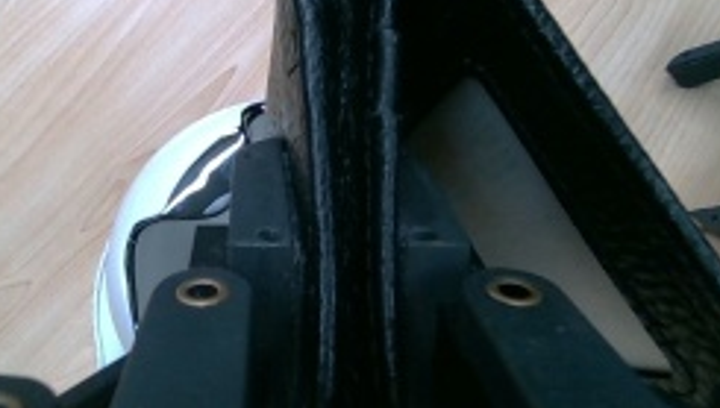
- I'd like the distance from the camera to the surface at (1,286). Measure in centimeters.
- I'd say 31.7 cm.
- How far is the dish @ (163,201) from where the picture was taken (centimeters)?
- 21.9 cm.
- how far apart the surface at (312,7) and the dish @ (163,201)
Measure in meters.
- Best guess: 0.147 m.
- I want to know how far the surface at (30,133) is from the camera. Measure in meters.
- Approximately 0.351 m.
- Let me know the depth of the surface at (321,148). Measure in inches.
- I'd estimate 3.4 in.
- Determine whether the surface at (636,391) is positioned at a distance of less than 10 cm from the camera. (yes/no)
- yes
